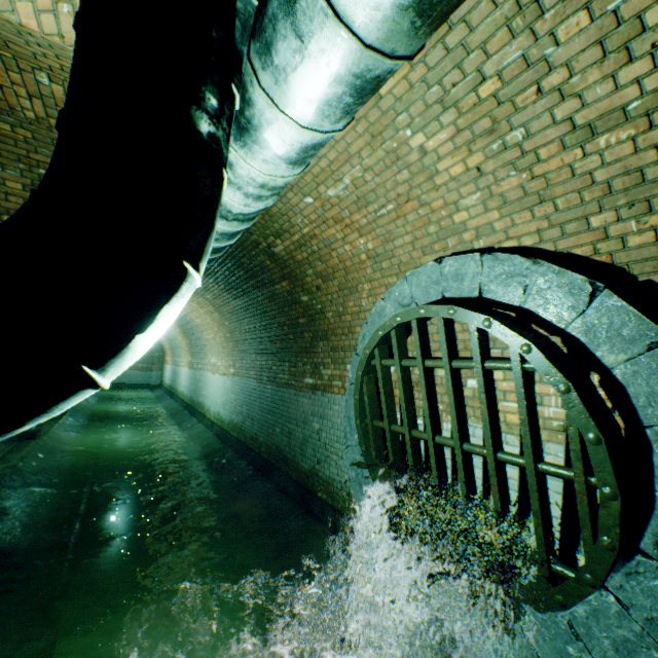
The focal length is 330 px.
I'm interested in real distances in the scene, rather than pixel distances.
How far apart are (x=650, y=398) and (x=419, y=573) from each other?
97.7 inches

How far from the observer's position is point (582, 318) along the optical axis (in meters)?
2.20

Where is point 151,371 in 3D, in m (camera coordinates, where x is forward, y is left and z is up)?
(27.28, 14.71, -3.54)

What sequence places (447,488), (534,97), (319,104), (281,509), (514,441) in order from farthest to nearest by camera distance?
(281,509) → (447,488) → (514,441) → (534,97) → (319,104)

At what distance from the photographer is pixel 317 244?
452 centimetres

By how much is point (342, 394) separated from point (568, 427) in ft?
10.7

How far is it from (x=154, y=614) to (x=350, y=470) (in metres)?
2.56

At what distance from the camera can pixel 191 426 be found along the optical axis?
39.9ft

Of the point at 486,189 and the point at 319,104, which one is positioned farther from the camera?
the point at 486,189

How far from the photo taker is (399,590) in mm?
3307

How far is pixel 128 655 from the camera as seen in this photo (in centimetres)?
300

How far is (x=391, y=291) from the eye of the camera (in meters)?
3.70

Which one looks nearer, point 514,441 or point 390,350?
point 514,441

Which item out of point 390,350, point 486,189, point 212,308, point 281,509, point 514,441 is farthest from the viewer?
point 212,308

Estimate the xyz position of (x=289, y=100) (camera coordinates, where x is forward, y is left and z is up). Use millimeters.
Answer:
(1490, 179, 1036)

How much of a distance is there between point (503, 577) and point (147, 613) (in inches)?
142

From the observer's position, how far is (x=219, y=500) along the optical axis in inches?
244

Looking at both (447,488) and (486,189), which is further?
(447,488)

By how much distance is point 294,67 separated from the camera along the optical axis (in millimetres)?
1354

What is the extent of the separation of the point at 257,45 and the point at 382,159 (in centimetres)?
177

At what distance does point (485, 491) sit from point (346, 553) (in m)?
2.13

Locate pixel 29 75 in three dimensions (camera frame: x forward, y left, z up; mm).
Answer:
(2637, 2402, 2031)

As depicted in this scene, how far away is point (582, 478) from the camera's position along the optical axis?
6.80ft
